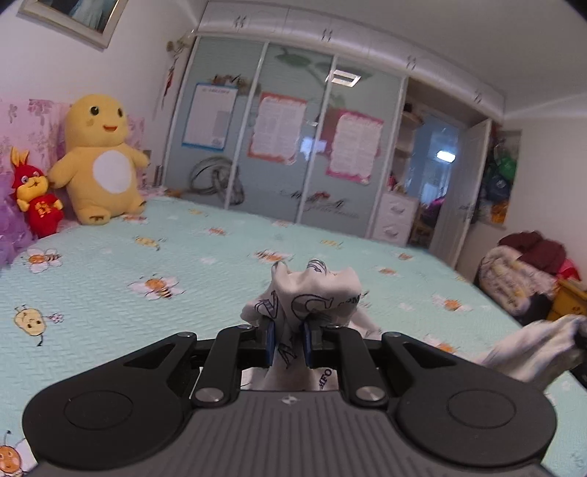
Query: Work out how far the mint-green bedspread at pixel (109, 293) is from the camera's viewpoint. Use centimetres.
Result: 51.2 centimetres
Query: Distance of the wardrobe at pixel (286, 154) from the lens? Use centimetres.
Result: 224.4 centimetres
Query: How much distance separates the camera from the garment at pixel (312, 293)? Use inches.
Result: 4.7 inches
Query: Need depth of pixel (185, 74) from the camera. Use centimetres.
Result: 199.2 centimetres
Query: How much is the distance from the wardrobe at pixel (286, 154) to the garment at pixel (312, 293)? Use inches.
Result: 89.7 inches
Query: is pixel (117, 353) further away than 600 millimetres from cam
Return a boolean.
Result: False
